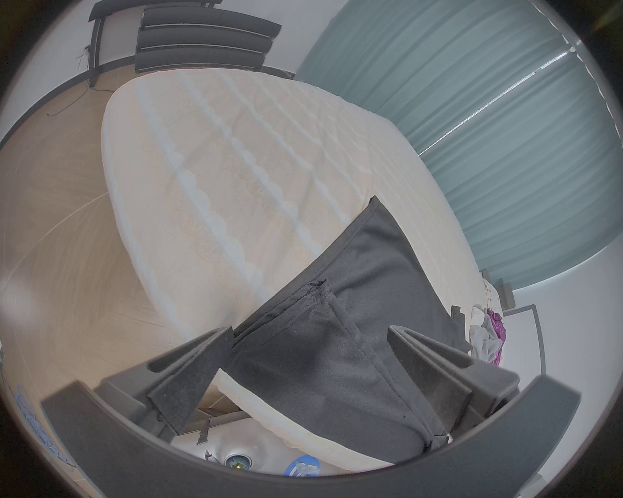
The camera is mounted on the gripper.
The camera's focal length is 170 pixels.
- Pick the nearer of the spot at (180, 143) and the spot at (404, 111).
- Should be the spot at (180, 143).
- Need the closer of the spot at (227, 266) and the spot at (238, 129) to the camera.
- The spot at (227, 266), I think.
- From where the camera stands, is the spot at (373, 334) or the spot at (445, 278) closer?
- The spot at (373, 334) sits closer.
